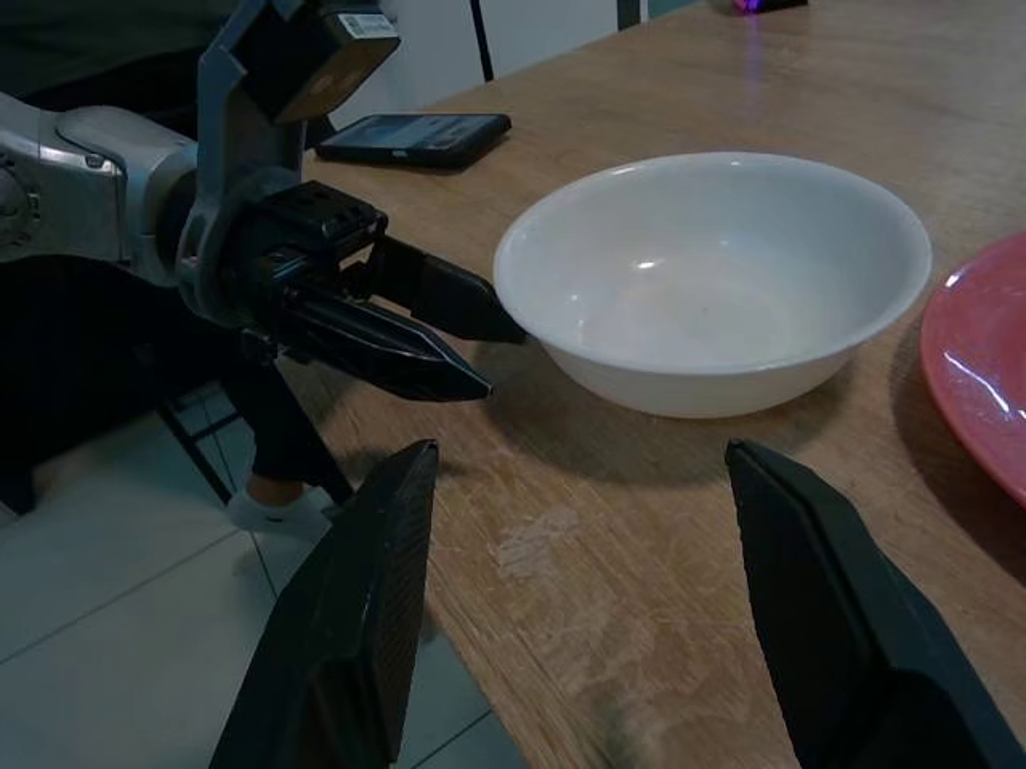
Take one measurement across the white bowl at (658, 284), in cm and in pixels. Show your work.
Actual span ≈ 13.6 cm
Opposite edges: (496, 284), (924, 284)
Apparent span = 924 - 496 = 428 px
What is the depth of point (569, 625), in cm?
17.7
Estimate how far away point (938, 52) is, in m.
0.457
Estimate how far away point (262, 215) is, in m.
0.218
